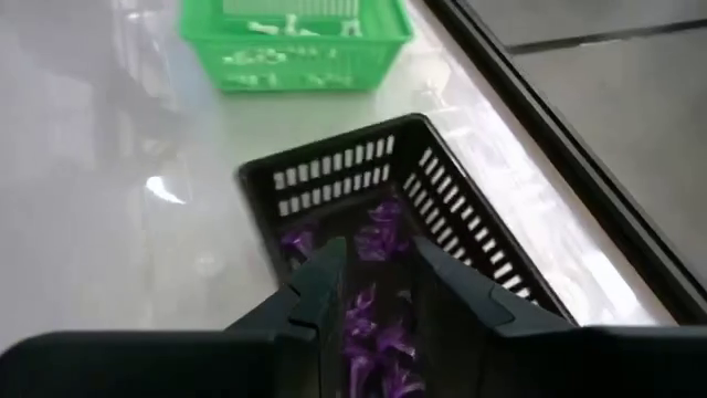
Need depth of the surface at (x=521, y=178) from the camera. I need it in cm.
26.6
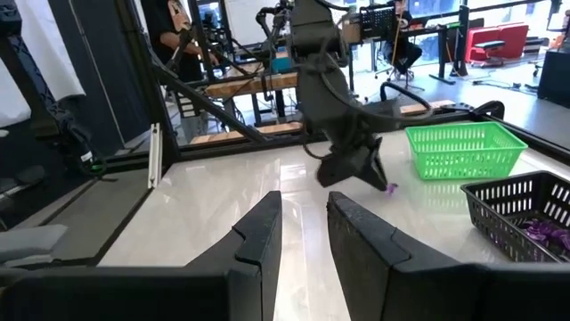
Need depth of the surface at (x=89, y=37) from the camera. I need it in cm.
291.2
